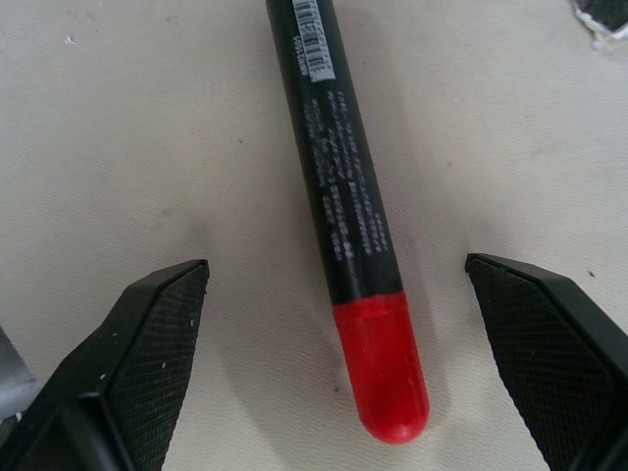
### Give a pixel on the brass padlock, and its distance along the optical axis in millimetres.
There isn't a brass padlock in this view.

### camera to the red marker distance pls
I need it in millimetres.
91 millimetres

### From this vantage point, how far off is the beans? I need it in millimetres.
The camera can't see the beans from here.

